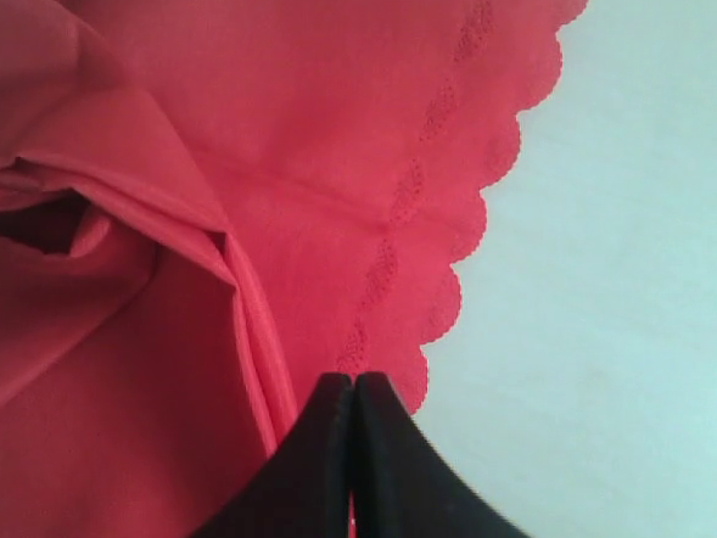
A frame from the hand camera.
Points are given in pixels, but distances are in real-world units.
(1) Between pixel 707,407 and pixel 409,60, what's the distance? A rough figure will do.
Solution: 0.21 m
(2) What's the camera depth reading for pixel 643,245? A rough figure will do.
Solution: 0.28 m
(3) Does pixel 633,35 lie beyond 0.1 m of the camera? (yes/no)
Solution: yes
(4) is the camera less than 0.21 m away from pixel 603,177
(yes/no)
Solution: no
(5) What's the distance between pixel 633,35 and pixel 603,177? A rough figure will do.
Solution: 0.07 m
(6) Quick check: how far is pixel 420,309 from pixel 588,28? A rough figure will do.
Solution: 0.16 m
